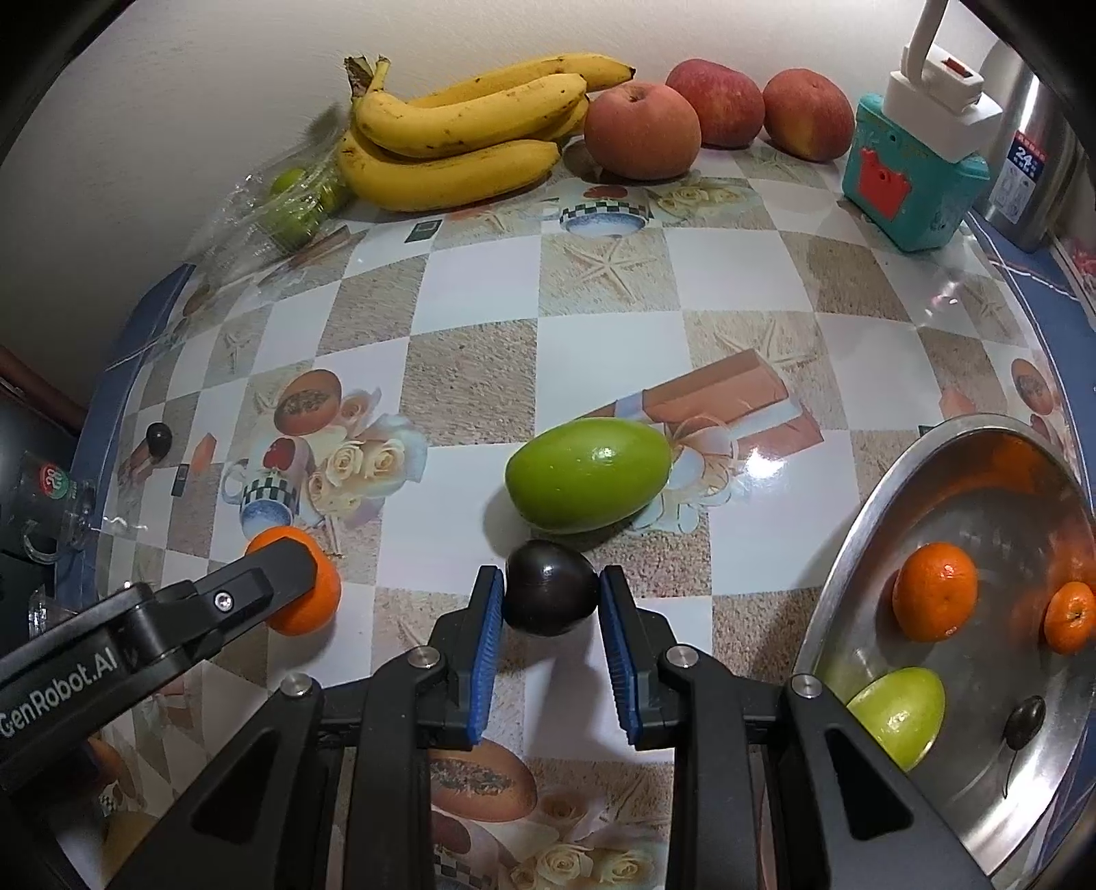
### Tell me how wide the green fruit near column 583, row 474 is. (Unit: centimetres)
3.5 centimetres

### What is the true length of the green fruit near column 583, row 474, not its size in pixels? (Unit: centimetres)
5.5 centimetres

